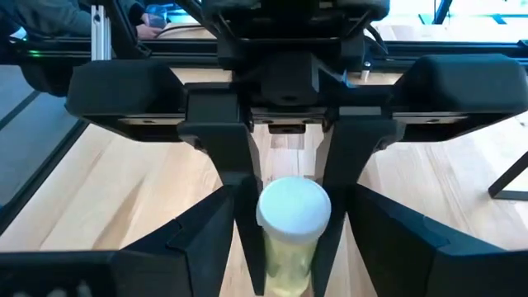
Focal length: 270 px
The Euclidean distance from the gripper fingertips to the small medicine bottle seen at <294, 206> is 16 millimetres.
